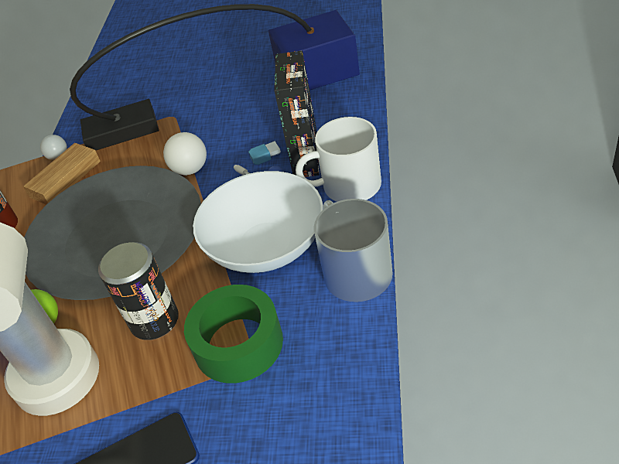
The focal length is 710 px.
Q1. how much farther is the surface at <446, 267> compared to the plate near <107, 223>
A1. 84.9 centimetres

Q2. Depth reading at the mug near <353, 233>?
A2. 94.1 centimetres

Q3. At what distance from the camera does the box near <295, 110> appear?
A3. 99.5 centimetres

Q4. which one is more distant the surface at <338, 67> or the surface at <505, 8>
A4. the surface at <505, 8>

Q5. Tell me by how much the surface at <109, 76> is farther from the camera than the surface at <61, 363>.
A5. 52.8 centimetres

Q6. please estimate depth for the surface at <196, 246>
A6. 101.6 centimetres

Q7. What is the distance between the camera and the surface at <213, 199>?
A7. 101.1 centimetres

